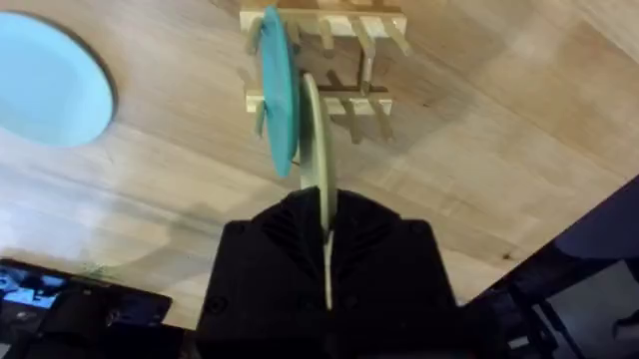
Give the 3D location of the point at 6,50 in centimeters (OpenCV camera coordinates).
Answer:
(-24.2, -9.5, 27.8)

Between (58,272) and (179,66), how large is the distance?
1.063ft

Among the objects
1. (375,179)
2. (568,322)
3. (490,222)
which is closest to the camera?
(375,179)

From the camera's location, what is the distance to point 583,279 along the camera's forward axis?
201.8 cm

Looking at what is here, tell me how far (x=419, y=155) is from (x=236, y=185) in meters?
0.192

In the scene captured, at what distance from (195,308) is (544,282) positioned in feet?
7.069

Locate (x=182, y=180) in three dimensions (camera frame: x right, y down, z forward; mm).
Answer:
(-144, 7, 372)

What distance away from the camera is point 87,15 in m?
0.272

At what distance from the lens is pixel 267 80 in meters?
0.288

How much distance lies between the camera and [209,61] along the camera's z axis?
0.983 feet

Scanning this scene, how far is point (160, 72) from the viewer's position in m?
0.302

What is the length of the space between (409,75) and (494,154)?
0.135 m

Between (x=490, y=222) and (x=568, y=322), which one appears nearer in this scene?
(x=490, y=222)

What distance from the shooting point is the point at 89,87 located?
298 millimetres

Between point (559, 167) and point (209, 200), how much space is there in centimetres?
38.0

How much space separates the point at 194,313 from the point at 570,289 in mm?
2251

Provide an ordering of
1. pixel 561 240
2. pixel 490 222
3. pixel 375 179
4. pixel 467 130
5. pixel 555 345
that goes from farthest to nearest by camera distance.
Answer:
pixel 555 345
pixel 561 240
pixel 490 222
pixel 375 179
pixel 467 130

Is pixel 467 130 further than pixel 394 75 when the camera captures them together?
Yes

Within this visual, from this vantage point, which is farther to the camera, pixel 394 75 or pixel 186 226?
pixel 186 226

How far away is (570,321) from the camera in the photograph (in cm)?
200.5

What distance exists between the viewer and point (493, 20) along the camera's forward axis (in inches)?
11.59

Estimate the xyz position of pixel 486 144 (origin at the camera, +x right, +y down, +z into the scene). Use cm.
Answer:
(16.5, -3.1, 37.0)

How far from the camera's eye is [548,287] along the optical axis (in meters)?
2.108
